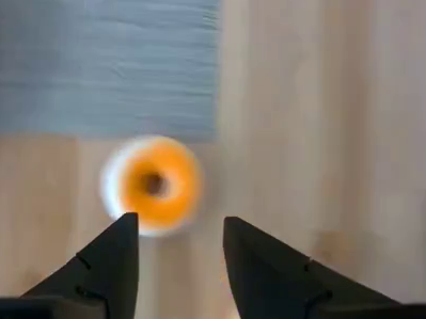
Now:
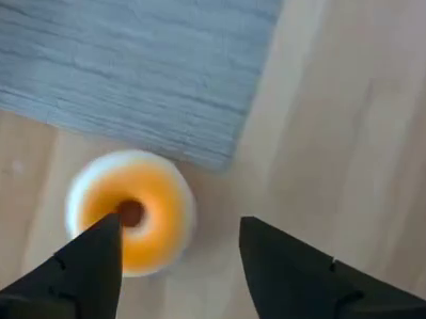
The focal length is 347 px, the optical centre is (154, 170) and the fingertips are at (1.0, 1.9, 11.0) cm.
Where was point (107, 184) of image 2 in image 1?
[136, 162]
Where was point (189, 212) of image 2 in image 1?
[200, 175]
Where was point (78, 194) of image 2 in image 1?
[114, 177]
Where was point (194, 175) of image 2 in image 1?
[195, 146]
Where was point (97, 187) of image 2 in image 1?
[129, 167]
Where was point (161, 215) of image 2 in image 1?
[182, 178]
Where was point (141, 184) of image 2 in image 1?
[161, 158]
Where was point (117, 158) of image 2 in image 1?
[138, 142]
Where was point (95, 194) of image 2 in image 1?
[128, 173]
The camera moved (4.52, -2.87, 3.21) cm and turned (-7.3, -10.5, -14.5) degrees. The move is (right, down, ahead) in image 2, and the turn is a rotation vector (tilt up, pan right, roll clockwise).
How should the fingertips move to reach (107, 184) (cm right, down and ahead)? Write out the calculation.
In image 1: (136, 162)
Lens distortion: small
Corrected for the turn = (136, 162) rotated by (7.3, 10.5, 14.5) degrees = (208, 121)
Disparity in x = 208 − 107 = 101 px
Pixels from centre = 208 − 154 = 54 px
Depth = (focal length × move right − pixels from centre × move ahead) / disparity = (347 × 4.52 − 54 × 3.21) / 101 = (1568.44 − 173.34) / 101 = 1395.1 / 101 = 13.8 cm
Right of the camera = (x − centre x) × depth / focal length = (107 − 154) × 13.8 / 347 = -1.9 cm
Down from the camera = (y − centre y) × depth / focal length = (184 − 170) × 13.8 / 347 = 0.6 cm
Offset = (right, down, depth) − fingertips = (-1.9, 0.6, 13.8) − (1.0, 1.9, 11.0) = (-2.9, -1.3, 2.8) cm
Would the fingertips close on that exact spot? no
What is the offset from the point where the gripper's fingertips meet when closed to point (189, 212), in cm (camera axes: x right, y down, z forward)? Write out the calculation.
In image 1: (200, 175)
Lens distortion: small
Corrected for the turn = (200, 175) rotated by (7.3, 10.5, 14.5) degrees = (270, 150)
Disparity in x = 270 − 189 = 81 px
Pixels from centre = 270 − 154 = 116 px
Depth = (focal length × move right − pixels from centre × move ahead) / disparity = (347 × 4.52 − 116 × 3.21) / 81 = (1568.44 − 372.36) / 81 = 1196.08 / 81 = 14.8 cm
Right of the camera = (x − centre x) × depth / focal length = (189 − 154) × 14.8 / 347 = 1.5 cm
Down from the camera = (y − centre y) × depth / focal length = (212 − 170) × 14.8 / 347 = 1.8 cm
Offset = (right, down, depth) − fingertips = (1.5, 1.8, 14.8) − (1.0, 1.9, 11.0) = (0.5, -0.1, 3.8) cm
Would the fingertips close on that exact spot? no
